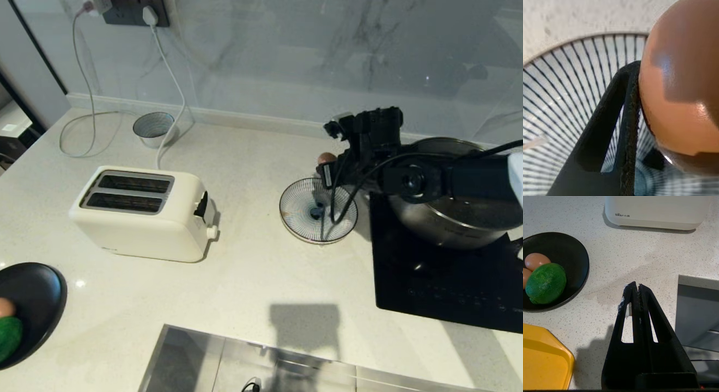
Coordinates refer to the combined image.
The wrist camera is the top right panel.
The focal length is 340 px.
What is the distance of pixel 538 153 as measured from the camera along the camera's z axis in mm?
211

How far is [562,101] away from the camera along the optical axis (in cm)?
20.9

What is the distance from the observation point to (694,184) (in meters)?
0.21

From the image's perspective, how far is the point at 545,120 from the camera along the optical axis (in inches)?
8.28

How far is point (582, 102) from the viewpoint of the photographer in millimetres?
211

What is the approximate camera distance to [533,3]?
0.776 ft

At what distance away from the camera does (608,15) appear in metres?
0.23
